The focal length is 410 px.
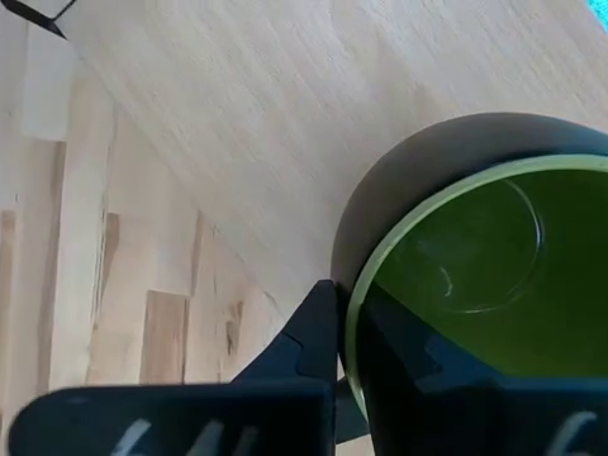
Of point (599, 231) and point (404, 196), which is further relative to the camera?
point (599, 231)

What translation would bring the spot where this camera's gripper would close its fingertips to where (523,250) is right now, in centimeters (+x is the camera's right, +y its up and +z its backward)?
(6.4, 1.1, -3.3)

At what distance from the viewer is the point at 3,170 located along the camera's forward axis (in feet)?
1.210

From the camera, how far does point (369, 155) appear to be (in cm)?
19.4

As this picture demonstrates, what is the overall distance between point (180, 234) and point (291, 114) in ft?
0.651

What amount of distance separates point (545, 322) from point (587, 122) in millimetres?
104

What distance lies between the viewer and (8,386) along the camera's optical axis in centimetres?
39.0

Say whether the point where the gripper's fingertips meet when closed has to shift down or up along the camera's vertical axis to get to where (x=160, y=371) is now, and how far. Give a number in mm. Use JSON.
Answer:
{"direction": "down", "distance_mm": 111}

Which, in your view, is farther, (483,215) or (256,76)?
(256,76)

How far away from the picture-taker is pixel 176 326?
0.366 meters

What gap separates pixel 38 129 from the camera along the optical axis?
36.1 cm

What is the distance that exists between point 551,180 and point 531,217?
18 millimetres

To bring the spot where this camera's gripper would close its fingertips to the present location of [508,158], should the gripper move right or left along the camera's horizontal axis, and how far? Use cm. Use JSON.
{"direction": "right", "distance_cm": 2.5}

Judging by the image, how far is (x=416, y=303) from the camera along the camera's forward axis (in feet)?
0.471

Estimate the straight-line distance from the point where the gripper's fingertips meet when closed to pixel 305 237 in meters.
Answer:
0.094

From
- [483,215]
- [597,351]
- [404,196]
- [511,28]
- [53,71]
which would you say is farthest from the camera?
[53,71]

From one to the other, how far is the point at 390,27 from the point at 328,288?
0.142 meters

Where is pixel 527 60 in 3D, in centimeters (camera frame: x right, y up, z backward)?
(10.0, 7.5, -18.1)

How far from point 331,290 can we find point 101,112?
0.333 m

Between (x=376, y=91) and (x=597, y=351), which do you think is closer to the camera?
(x=597, y=351)

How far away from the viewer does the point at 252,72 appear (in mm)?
197

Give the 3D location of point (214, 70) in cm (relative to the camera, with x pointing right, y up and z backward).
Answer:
(-4.3, 7.6, -19.9)

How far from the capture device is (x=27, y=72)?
35.7 cm

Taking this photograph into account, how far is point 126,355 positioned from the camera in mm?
374

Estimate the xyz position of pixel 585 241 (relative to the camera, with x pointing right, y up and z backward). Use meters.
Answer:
(0.087, -0.004, -0.124)

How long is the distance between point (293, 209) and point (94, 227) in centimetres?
24.3

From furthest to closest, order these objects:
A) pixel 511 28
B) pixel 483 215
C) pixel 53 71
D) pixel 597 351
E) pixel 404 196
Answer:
1. pixel 53 71
2. pixel 511 28
3. pixel 483 215
4. pixel 597 351
5. pixel 404 196
